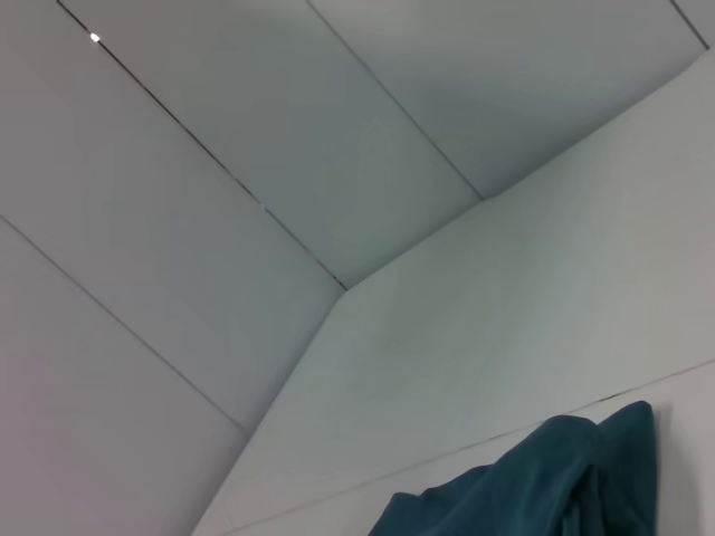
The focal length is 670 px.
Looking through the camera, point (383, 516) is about 23.7 in away.
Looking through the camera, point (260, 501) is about 33.9 in away.
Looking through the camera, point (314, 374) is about 43.5 in away.
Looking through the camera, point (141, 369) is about 41.3 in away.
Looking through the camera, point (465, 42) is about 39.1 in away.
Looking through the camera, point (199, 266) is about 47.0 in away.
